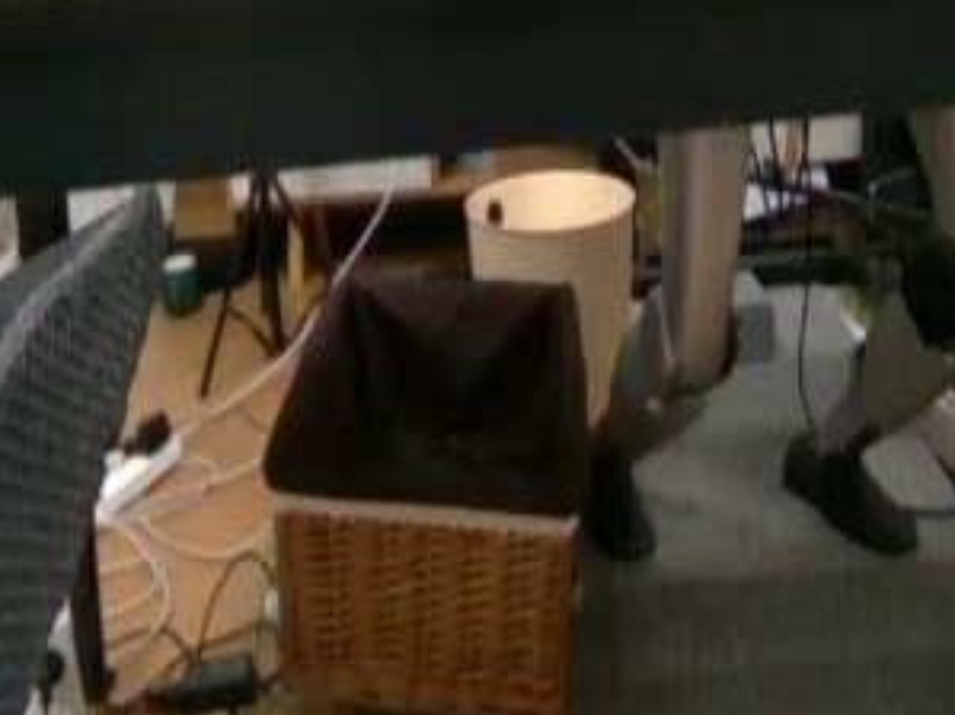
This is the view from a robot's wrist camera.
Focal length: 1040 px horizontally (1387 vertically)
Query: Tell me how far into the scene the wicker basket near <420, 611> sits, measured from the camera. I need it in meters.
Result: 1.040 meters
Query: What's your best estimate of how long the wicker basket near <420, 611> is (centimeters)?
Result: 28.9 centimeters
